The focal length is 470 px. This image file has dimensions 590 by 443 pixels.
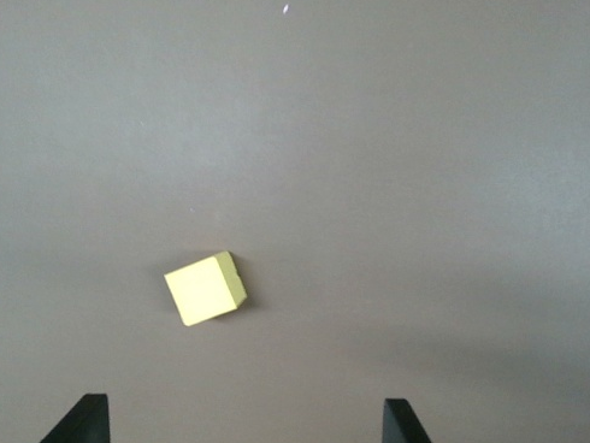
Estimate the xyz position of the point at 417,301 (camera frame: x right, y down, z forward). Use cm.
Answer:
(13.8, 9.1, 52.9)

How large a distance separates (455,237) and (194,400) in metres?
0.363

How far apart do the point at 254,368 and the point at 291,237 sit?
6.46 inches

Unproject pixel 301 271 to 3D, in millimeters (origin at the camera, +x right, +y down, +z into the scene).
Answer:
(7, 58, 537)

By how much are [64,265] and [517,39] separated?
574mm

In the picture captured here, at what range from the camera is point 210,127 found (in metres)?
0.536

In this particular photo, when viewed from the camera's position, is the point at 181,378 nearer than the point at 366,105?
No

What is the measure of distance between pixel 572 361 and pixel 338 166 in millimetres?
339

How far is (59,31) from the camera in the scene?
543mm

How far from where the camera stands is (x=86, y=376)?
0.565 metres

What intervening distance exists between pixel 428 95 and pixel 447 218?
0.135 m

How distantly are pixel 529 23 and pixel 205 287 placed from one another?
437 millimetres

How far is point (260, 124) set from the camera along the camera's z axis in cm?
53.2

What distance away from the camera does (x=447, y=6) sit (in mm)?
511

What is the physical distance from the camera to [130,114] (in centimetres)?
54.2

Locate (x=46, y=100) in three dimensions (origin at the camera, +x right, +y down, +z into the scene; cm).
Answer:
(-29.6, -14.4, 54.9)

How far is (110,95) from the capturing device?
54.3 centimetres

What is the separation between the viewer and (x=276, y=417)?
0.549 meters

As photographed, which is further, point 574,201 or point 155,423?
point 155,423

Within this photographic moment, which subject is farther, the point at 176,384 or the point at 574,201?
the point at 176,384

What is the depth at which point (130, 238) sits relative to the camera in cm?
55.1
